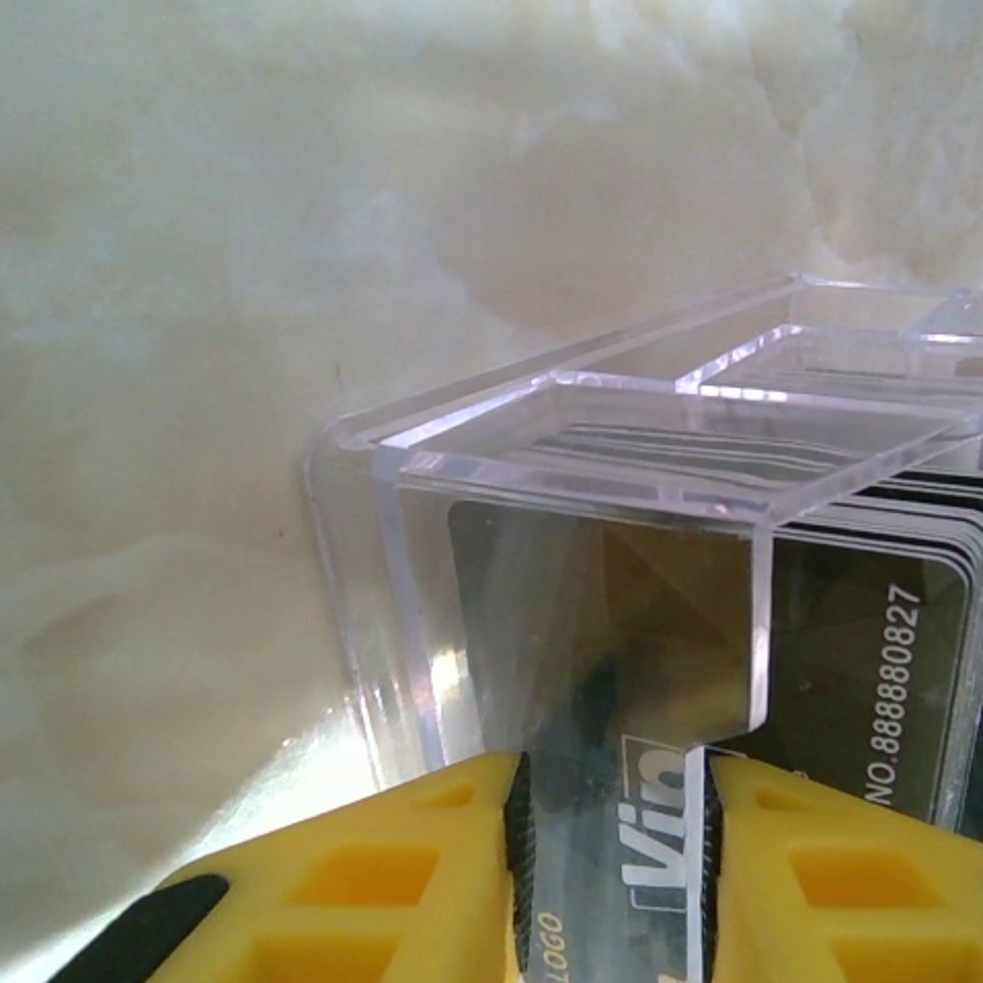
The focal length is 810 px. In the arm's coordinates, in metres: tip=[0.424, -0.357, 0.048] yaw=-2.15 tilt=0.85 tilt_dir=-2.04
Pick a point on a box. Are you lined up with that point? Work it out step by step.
Box: pixel (581, 411)
Spot straight below the gripper: (615, 794)
Gap right in the picture ≈ 0.015 m, ignoring height (the point only appears left of the landing spot because of the viewpoint)
Gap up in the picture ≈ 0.039 m
Picture right, in the arm's axes = (cos(yaw), sin(yaw)) = (cos(-2.15), sin(-2.15)) = (-0.547, -0.837)
Picture up, in the arm's axes = (-sin(yaw), cos(yaw)) = (0.837, -0.547)
Move = gap right × picture right + gap up × picture up = 0.015 × (-0.547, -0.837) + 0.039 × (0.837, -0.547) = (0.024, -0.034) m
New position = tip + move = (0.424, -0.357) + (0.024, -0.034) = (0.448, -0.391) m
Distance to move = √(0.024² + (-0.034)²) = 0.042 m
Lined up (within 0.02 m)? 0.042 ≥ 0.02, so no
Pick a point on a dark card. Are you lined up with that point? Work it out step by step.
Dark card: pixel (869, 637)
Spot straight below the gripper: (615, 794)
Gap right in the picture ≈ 0.010 m
Gap up in the picture ≈ 0.025 m
Picture right, in the arm's axes = (cos(yaw), sin(yaw)) = (cos(-2.15), sin(-2.15)) = (-0.547, -0.837)
Picture up, in the arm's axes = (-sin(yaw), cos(yaw)) = (0.837, -0.547)
Move = gap right × picture right + gap up × picture up = 0.010 × (-0.547, -0.837) + 0.025 × (0.837, -0.547) = (0.015, -0.022) m
New position = tip + move = (0.424, -0.357) + (0.015, -0.022) = (0.439, -0.379) m
Distance to move = √(0.015² + (-0.022)²) = 0.027 m
Lined up (within 0.02 m)? 0.027 ≥ 0.02, so no
